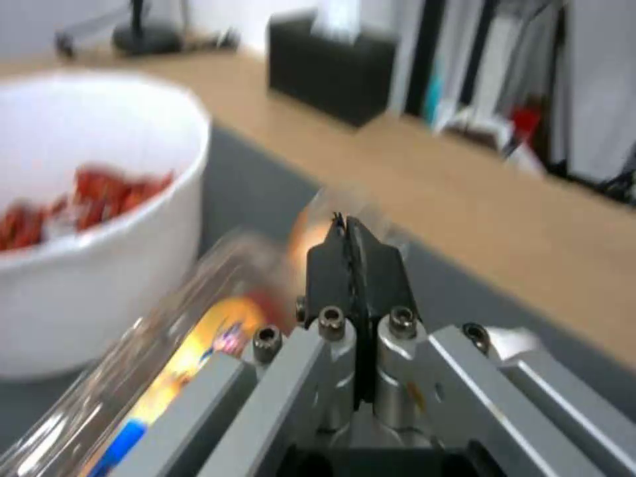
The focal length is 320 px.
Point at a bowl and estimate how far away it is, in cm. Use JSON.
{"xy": [93, 219], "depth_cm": 28.6}
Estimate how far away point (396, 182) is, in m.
0.439
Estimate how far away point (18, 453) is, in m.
0.194
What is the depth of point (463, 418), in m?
0.068
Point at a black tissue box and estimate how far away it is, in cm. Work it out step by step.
Pixel: (325, 70)
Opposite edges: (268, 52), (389, 86)
Size in the image = sqrt((389 - 268)^2 + (86 - 52)^2) = 126 px
True size ≈ 22.8 cm
Distance = focal length * true size / size in the image = 320 * 22.8 / 126 = 57.9 cm
